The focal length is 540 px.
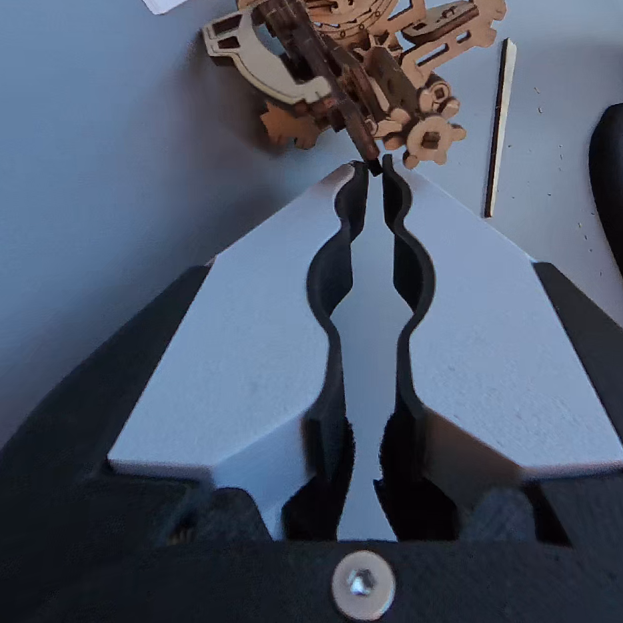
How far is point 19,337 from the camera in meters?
0.11

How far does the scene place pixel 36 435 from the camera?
7.7 cm

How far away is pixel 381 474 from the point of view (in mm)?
176

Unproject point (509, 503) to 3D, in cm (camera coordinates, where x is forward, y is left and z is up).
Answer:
(6.2, -2.3, -2.0)

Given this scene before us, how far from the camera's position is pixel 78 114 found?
0.12 metres

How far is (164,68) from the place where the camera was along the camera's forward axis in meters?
0.13

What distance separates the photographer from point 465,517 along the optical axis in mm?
88

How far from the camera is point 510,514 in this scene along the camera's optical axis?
0.06 m

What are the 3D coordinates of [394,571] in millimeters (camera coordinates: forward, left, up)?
(56, -9, -24)

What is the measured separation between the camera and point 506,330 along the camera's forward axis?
0.08 m

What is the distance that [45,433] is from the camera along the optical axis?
0.253ft
